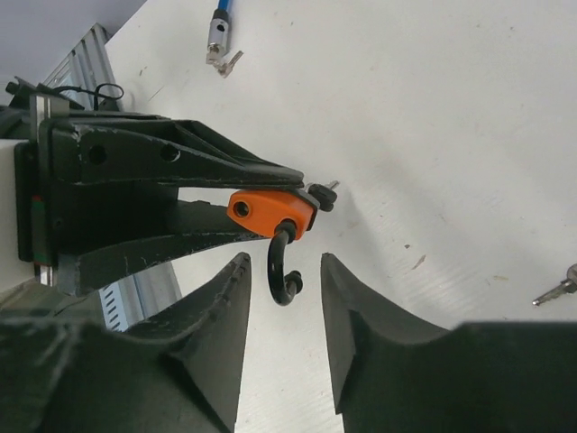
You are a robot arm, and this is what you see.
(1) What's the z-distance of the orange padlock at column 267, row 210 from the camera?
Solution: around 7.0 inches
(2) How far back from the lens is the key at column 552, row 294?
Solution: around 9.4 inches
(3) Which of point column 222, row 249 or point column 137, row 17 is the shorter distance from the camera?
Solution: point column 222, row 249
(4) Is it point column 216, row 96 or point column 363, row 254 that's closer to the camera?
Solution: point column 363, row 254
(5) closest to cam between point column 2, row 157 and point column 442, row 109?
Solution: point column 2, row 157
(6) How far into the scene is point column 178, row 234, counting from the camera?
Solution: around 6.9 inches
